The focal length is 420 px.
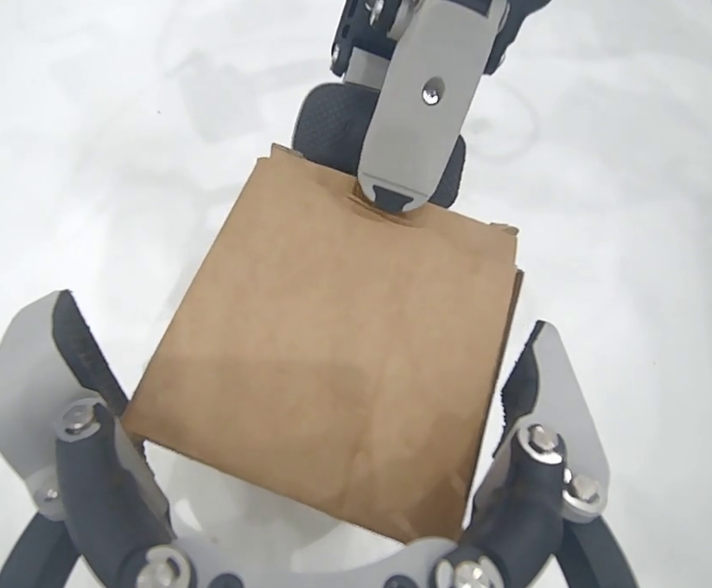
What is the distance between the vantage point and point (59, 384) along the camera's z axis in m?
0.077

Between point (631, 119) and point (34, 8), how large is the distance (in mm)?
393

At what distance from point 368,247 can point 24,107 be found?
207 millimetres

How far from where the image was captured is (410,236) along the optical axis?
0.119 meters

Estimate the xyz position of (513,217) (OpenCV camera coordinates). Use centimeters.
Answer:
(8.8, -4.3, 24.0)

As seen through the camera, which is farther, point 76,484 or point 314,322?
point 314,322

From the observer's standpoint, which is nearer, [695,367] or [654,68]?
[695,367]

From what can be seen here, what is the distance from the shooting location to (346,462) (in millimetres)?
90

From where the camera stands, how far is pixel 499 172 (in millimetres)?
251

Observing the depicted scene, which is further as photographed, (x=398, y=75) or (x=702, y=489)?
(x=702, y=489)

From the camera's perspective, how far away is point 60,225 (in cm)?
17.4

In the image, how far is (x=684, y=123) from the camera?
318 mm

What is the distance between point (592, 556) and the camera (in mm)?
73

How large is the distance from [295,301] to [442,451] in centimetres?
5.0

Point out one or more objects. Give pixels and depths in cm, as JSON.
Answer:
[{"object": "carton", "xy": [344, 360], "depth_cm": 9.9}]

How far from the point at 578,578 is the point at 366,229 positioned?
89 mm

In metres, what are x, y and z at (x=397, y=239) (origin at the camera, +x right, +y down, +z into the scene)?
(0.012, -0.015, 0.117)

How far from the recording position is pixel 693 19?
0.391m
